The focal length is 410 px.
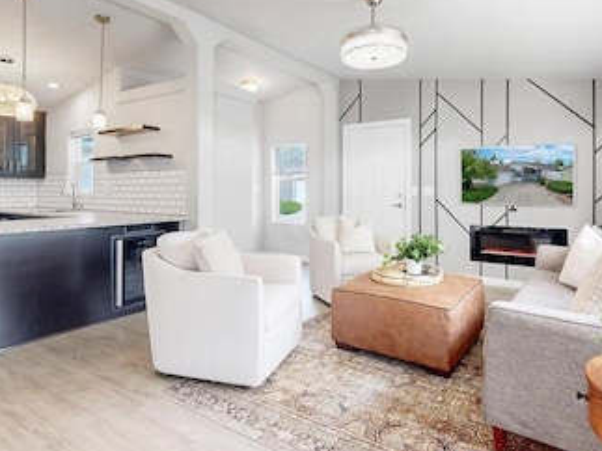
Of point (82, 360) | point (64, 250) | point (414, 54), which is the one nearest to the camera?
point (82, 360)

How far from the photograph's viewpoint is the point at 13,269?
3.01 metres

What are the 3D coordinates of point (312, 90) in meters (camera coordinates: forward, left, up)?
(5.90, -0.22, 1.90)

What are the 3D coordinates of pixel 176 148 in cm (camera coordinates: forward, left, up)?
(438, 123, 78)

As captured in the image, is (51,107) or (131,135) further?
(51,107)

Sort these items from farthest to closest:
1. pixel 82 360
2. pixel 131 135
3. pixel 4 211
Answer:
1. pixel 4 211
2. pixel 131 135
3. pixel 82 360

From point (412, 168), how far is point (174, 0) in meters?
3.14

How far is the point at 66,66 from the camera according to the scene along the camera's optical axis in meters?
4.95

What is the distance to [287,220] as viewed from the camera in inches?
252

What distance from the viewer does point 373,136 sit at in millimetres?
5315

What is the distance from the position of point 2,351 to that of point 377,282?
8.44 ft

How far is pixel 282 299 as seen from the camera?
2534 mm

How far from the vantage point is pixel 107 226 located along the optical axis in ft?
11.4

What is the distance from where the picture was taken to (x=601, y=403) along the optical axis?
104 cm

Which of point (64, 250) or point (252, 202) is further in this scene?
point (252, 202)

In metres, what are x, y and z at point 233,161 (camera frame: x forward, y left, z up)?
(5.89, 0.88, 0.88)

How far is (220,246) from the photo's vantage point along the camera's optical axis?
248 centimetres

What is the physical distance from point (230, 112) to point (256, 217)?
161 centimetres

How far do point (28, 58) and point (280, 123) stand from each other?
10.1ft

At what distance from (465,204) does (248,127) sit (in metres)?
3.29

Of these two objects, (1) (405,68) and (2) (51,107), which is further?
(2) (51,107)

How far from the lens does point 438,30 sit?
3.43 metres

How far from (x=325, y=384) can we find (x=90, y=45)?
418 centimetres
